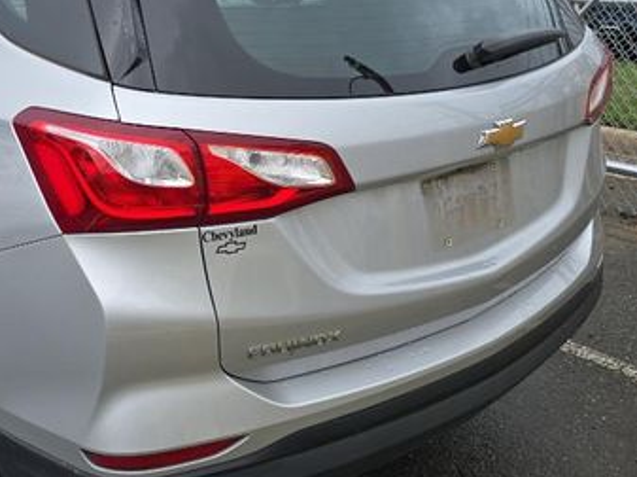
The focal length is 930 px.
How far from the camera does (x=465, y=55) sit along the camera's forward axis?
2.20m

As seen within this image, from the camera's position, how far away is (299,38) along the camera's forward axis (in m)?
1.94

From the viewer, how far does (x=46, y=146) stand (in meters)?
1.75

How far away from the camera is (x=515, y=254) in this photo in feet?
7.58

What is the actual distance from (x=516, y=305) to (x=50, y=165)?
48.9 inches

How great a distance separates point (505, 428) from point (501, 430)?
2 cm

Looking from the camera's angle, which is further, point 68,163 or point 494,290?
point 494,290

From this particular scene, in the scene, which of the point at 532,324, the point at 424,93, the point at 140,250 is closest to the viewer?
the point at 140,250

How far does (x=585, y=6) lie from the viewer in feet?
18.6

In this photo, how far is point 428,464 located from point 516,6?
1.42 meters

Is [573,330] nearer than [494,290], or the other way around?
[494,290]

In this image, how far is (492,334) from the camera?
2283 mm

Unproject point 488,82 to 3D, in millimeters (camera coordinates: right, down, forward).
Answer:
(390, -362, 2196)

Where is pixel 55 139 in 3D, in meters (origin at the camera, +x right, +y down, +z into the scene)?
(-0.51, -0.19, 1.74)

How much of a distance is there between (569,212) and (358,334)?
34.2 inches

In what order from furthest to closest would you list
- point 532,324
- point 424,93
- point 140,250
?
1. point 532,324
2. point 424,93
3. point 140,250

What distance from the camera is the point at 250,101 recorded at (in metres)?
1.77

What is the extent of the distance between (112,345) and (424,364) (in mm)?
736

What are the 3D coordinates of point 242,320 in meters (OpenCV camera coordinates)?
(-0.15, 0.16, 1.77)

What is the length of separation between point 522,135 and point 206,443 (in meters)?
1.04

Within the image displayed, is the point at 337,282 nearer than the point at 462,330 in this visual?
Yes

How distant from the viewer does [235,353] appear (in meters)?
1.79

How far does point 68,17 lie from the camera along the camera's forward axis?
1.84 m
